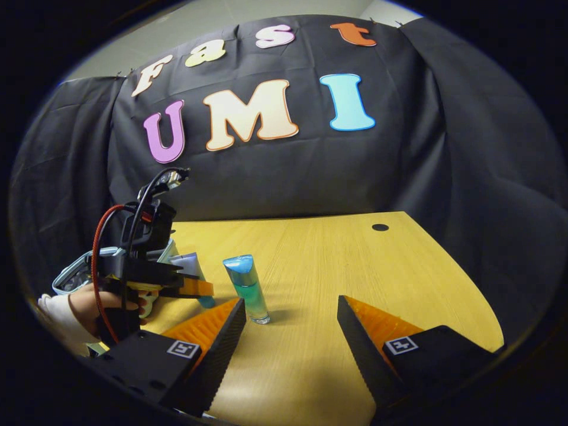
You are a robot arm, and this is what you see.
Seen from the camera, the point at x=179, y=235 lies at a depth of 734 millimetres.
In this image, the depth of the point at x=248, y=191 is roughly 761 millimetres.
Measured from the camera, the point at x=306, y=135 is 643 millimetres away.
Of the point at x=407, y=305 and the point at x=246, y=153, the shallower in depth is the point at x=407, y=305.
